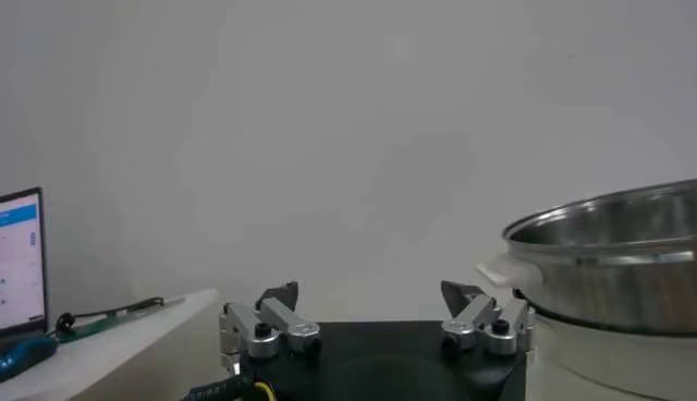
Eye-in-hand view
1. Check whether the distance from the camera to pixel (x=401, y=235) is below 0.46 m. (yes/no)
no
2. Pixel (x=221, y=17) is how far from the camera in metres?
0.726 m
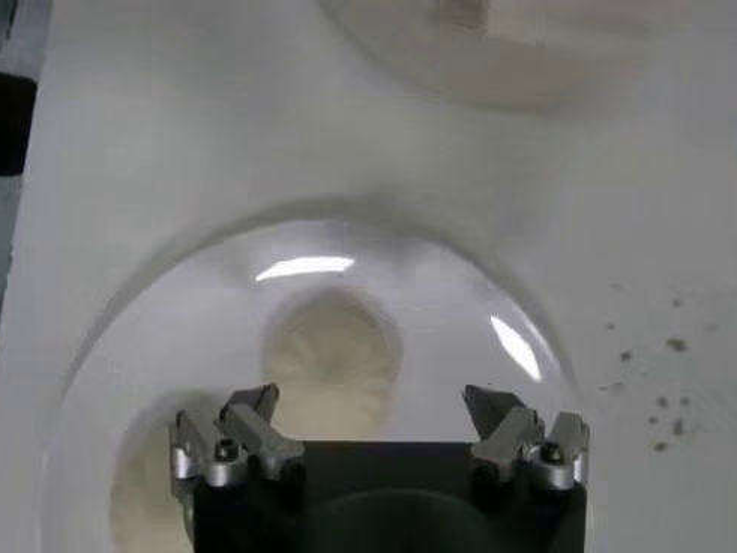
3. Check whether the distance from the camera to pixel (x=673, y=337) is below 0.5 m. (yes/no)
yes
4. Pixel (x=182, y=33) is how far from the camera in metres?
0.329 m
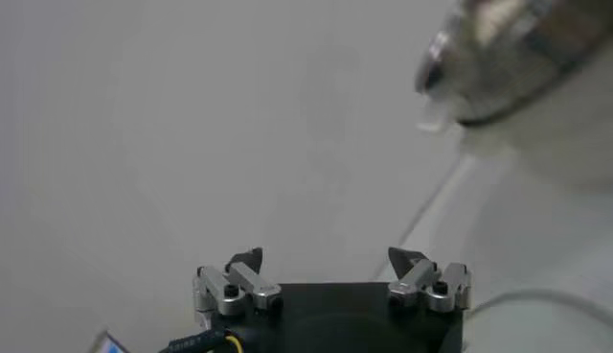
5. Check whether the distance from the camera to pixel (x=610, y=213) is below 0.19 m. (yes/no)
no
6. Pixel (x=395, y=136) is how far from the camera in metres?
0.691 m
